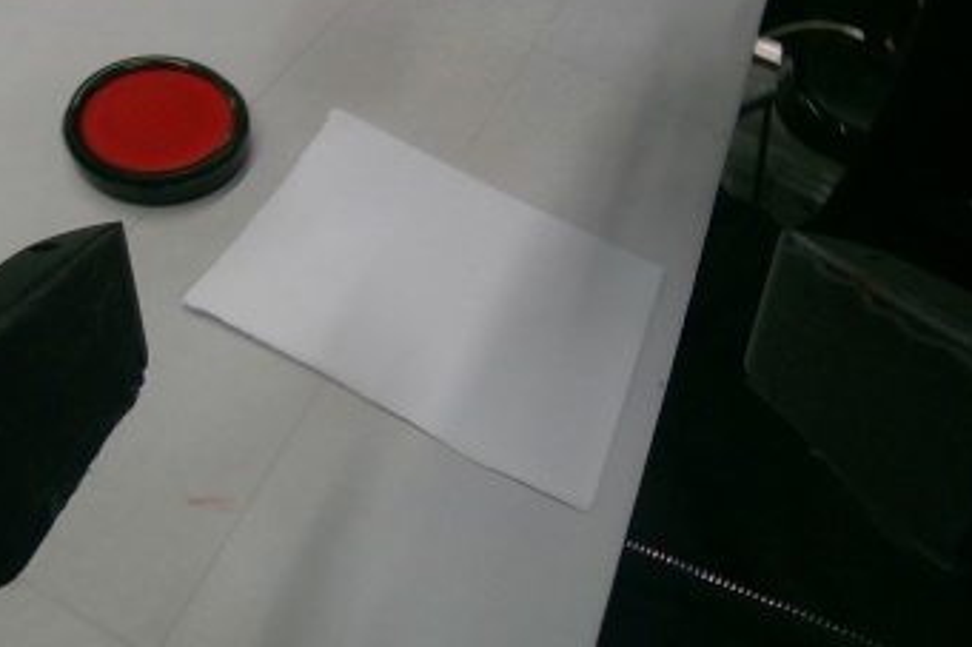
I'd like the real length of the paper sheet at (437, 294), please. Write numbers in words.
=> Fifteen centimetres.
